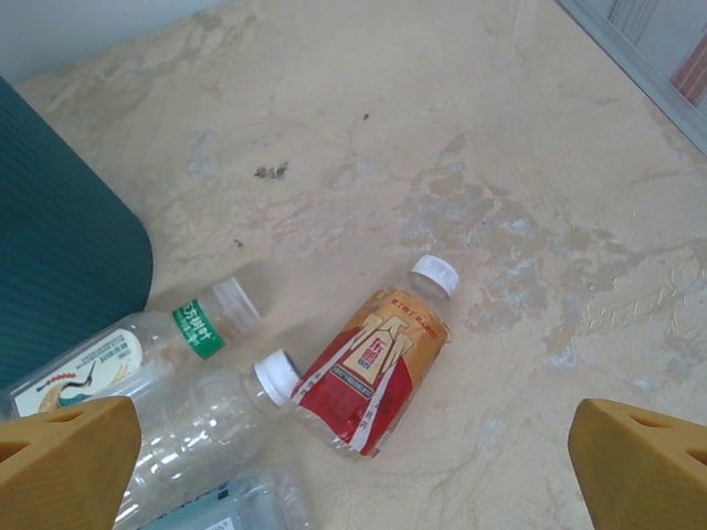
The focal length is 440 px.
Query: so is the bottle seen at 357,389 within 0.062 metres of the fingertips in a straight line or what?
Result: no
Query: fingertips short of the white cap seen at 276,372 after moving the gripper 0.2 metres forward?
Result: no
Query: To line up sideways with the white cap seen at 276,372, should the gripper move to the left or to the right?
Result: left
